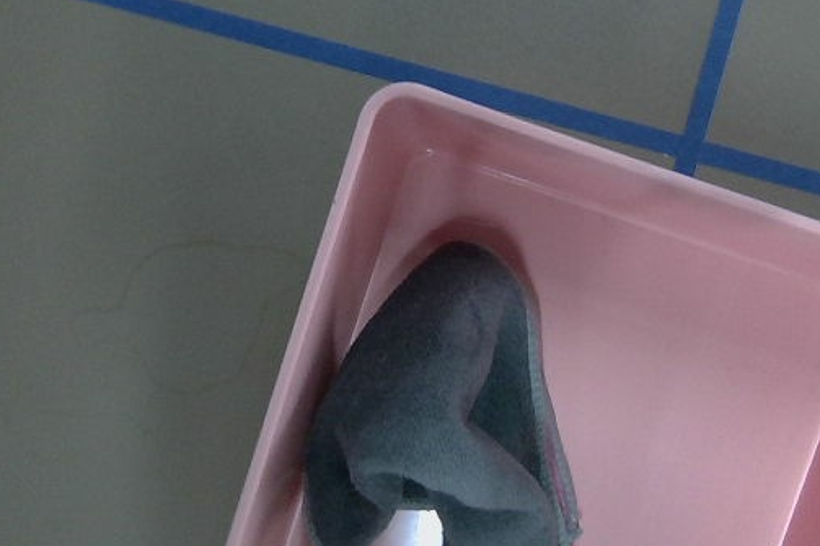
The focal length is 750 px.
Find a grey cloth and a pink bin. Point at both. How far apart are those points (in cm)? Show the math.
Grey cloth: pixel (434, 419), depth ≈ 26.3 cm
Pink bin: pixel (775, 380), depth ≈ 35.2 cm
Gap across the image ≈ 15.3 cm
Depth gap = 35.2 − 26.3 = 8.9 cm
Distance = √(gap across the image² + depth gap²) = √(15.3² + 8.9²) = 17.7 cm
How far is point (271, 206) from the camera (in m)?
0.338
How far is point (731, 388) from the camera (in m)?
0.351
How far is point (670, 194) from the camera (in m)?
0.262
